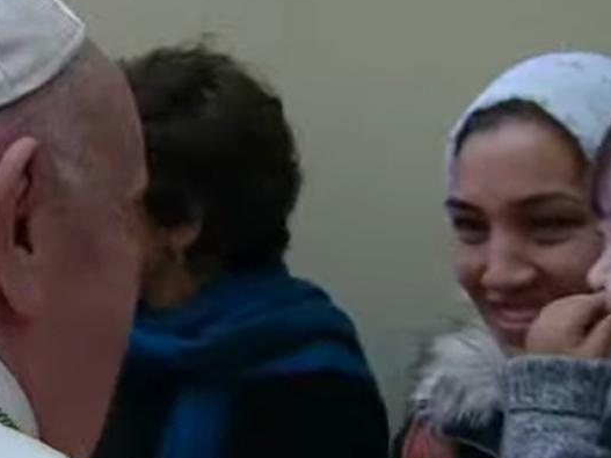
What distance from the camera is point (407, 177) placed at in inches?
113

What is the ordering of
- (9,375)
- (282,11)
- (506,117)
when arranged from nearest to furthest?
(9,375)
(506,117)
(282,11)

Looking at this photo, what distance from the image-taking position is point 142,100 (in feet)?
7.98

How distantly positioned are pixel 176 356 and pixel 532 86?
0.51 meters

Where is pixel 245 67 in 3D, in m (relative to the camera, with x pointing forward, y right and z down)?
(2.59, -0.07, -0.19)

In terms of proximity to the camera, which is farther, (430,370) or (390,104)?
(390,104)

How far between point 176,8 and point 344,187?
0.32m

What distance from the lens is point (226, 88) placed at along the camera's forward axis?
2467mm

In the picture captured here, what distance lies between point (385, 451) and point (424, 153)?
0.57 metres

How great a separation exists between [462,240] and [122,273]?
958mm

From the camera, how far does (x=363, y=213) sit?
2.89m

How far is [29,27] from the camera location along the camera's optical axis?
1.24 metres

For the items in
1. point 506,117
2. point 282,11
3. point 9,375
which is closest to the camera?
point 9,375

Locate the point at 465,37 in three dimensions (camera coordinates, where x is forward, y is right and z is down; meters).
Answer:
(2.84, 0.21, -0.25)

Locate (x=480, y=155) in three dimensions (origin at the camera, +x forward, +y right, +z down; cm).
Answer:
(216, 17, -7)

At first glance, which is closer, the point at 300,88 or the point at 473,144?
the point at 473,144

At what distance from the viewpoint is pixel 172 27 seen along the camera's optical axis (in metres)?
2.88

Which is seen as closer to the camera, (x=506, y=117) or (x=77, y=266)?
(x=77, y=266)

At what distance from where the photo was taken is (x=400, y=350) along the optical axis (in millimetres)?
2882

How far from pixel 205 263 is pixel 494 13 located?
24.0 inches

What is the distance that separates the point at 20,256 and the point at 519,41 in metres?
1.70

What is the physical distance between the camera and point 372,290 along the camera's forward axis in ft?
9.49

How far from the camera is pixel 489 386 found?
2115 millimetres
